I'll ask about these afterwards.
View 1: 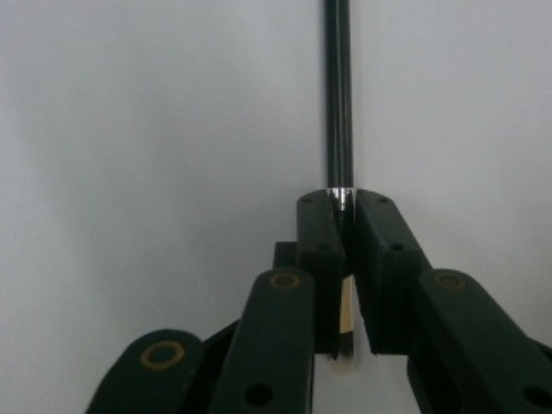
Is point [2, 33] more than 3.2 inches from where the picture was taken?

Yes

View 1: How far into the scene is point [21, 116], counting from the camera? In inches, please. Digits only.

4.7

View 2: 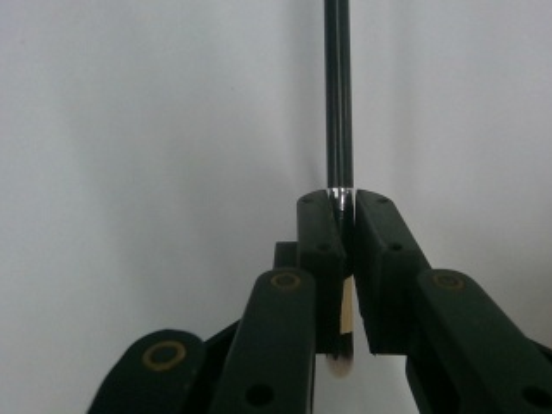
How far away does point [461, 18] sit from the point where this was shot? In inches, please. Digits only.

5.4

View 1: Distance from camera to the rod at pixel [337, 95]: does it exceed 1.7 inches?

Yes

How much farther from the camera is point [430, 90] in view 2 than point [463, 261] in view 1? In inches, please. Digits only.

1.3

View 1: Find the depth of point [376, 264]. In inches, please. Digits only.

3.0

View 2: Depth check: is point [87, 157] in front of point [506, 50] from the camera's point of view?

No

